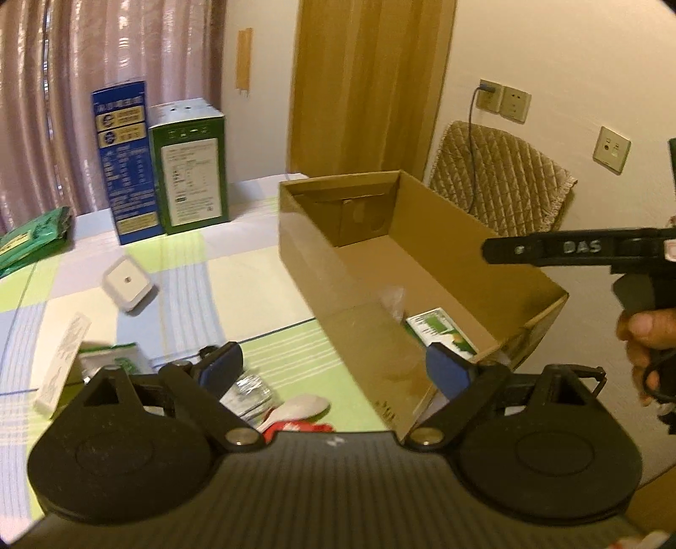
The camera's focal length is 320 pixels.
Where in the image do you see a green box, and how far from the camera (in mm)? (442, 332), 361 mm
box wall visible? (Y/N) Y
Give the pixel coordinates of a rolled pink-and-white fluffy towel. not visible
